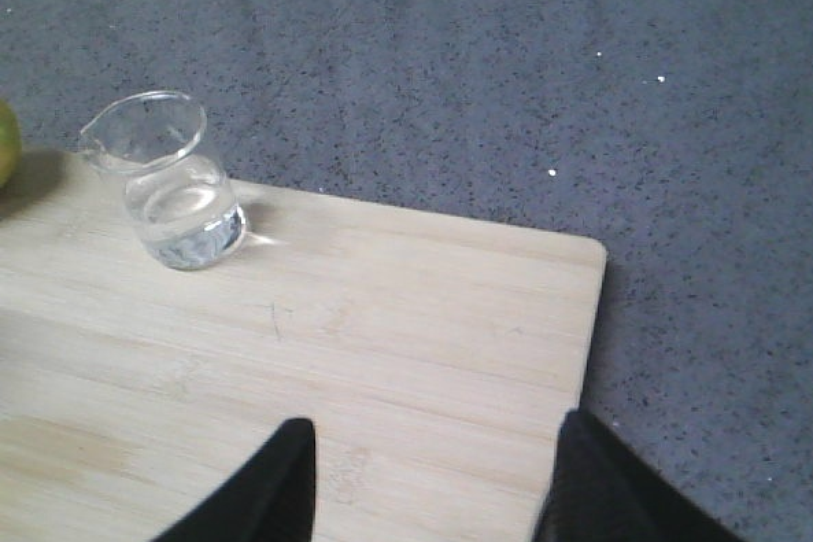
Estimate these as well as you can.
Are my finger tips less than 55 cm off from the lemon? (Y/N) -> Y
